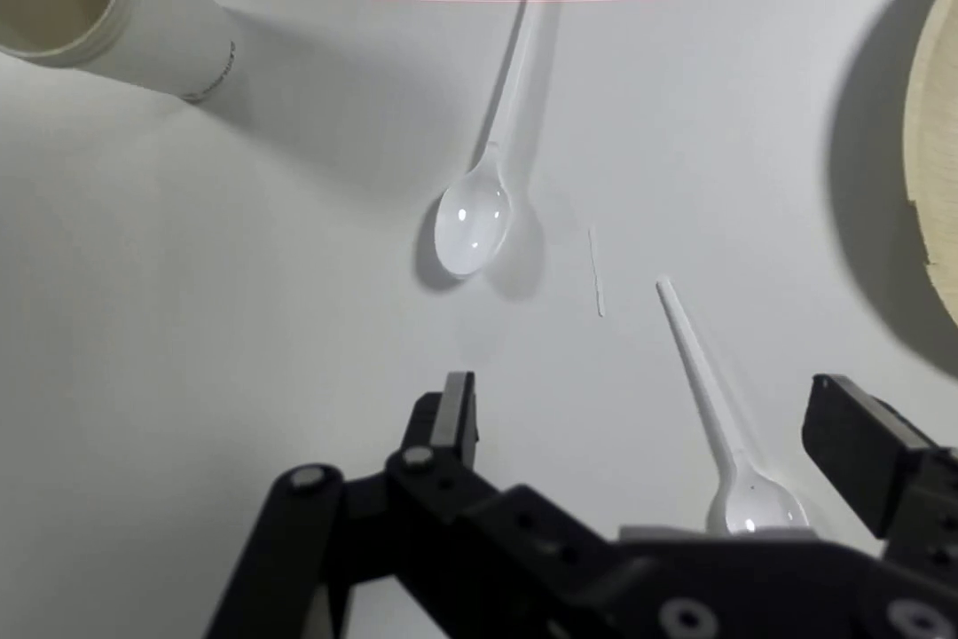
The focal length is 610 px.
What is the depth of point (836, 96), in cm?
30.1
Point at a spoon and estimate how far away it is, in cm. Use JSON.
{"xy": [474, 214], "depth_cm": 30.8}
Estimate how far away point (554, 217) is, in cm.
31.9
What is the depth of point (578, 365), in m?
0.322
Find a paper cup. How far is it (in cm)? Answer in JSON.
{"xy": [150, 43], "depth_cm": 26.4}
